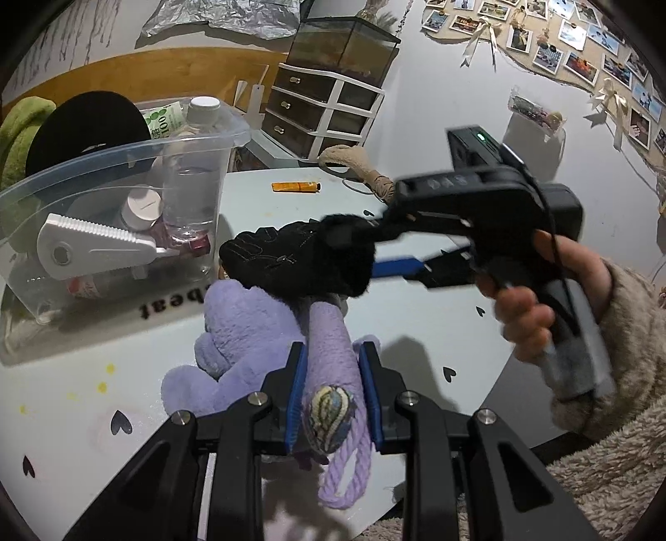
I want to know how far the spot at pixel column 443, row 240 is from the camera. (in cm) Leave out the unit.
61.7
Could you figure out which of the spot at pixel column 489, row 157 and the spot at pixel column 306, row 161 is farther away?
spot at pixel column 306, row 161
Roughly how far is the spot at pixel column 147, row 243 from the spot at pixel column 443, row 240 in the actual scene (cm)? Leave out the unit.
63.6
Need depth of the spot at pixel column 427, row 91 from the camera. (in cm) Leave out the unit.
52.6
